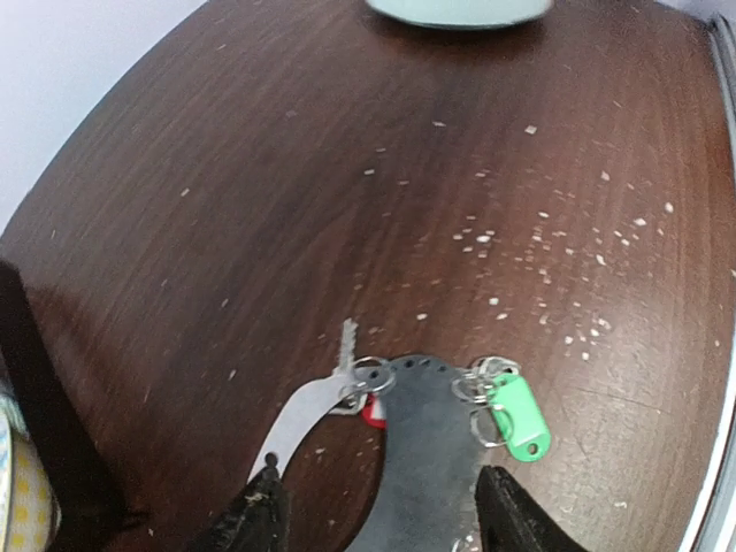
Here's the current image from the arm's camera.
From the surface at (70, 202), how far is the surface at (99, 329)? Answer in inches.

6.9 in.

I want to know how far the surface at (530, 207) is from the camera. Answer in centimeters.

23.0 cm.

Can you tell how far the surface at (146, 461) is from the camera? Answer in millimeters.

201 mm.

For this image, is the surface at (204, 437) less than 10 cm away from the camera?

No.

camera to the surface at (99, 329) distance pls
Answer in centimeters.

24.4 cm.

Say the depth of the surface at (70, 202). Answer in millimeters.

311 mm.

